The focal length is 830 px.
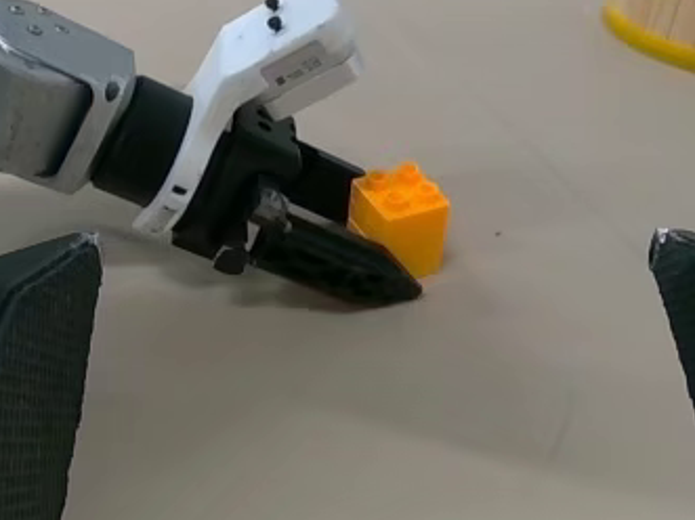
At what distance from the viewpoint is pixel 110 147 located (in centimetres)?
29.8

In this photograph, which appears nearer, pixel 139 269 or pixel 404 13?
pixel 139 269

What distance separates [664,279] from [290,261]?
22.8 cm

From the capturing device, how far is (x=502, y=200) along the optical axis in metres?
0.41

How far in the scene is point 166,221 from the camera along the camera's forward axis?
31.0 centimetres

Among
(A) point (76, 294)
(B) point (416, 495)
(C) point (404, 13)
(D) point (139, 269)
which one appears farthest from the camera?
(C) point (404, 13)

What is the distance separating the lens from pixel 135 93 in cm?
29.9

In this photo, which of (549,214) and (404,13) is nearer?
(549,214)

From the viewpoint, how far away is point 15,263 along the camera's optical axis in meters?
0.08

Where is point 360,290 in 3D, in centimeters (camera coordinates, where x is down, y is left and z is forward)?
(1.2, -0.5, 33.8)

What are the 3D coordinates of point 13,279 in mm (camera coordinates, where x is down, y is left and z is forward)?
(2, 31, 76)

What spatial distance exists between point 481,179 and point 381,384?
0.15 metres

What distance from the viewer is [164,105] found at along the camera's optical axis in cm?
30.1

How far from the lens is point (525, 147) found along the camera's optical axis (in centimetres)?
45.0

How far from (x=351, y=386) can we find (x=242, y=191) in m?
0.08

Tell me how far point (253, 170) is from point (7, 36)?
9.9cm

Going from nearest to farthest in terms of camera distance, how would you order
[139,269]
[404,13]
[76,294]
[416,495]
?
[76,294] < [416,495] < [139,269] < [404,13]

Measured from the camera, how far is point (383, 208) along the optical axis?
0.34m

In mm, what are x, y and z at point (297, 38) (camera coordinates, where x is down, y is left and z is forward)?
(-75, 17, 276)

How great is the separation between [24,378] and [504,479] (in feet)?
0.77

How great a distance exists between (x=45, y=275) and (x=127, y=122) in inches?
8.93

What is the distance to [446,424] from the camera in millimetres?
303
